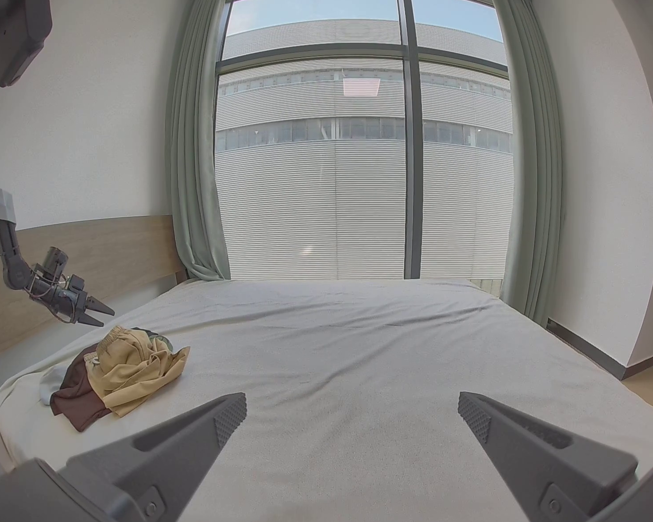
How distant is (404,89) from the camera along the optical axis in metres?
1.372

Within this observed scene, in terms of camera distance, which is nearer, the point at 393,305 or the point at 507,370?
the point at 507,370

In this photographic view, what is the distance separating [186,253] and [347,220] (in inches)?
44.28

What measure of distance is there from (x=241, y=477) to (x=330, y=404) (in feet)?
0.756

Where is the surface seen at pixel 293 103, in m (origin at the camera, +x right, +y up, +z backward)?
(-0.250, 1.097, -1.444)

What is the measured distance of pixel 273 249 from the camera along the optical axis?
63.82 inches

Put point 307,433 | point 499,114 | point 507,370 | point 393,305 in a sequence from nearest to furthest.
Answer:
point 307,433 → point 507,370 → point 393,305 → point 499,114

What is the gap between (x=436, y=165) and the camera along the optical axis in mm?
1342

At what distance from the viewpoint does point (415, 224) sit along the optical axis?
1.395 metres

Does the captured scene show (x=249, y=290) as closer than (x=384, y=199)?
Yes

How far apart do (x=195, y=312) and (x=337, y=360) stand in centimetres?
74.6

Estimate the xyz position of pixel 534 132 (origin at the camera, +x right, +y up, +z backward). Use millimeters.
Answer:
(1356, 904, -1059)

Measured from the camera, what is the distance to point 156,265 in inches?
50.41

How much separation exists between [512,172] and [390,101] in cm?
100.1

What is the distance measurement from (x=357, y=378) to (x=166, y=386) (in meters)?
0.506

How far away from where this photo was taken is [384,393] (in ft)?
1.504

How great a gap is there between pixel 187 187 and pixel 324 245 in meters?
1.009

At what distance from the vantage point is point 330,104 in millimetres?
1429

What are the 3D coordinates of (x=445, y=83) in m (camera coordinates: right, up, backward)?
(0.785, 1.260, -1.246)

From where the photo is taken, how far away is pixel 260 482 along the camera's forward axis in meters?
0.265

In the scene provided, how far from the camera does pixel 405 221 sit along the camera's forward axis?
152.9cm

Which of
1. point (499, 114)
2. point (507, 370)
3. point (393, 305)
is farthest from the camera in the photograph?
point (499, 114)

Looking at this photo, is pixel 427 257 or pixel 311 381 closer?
pixel 311 381
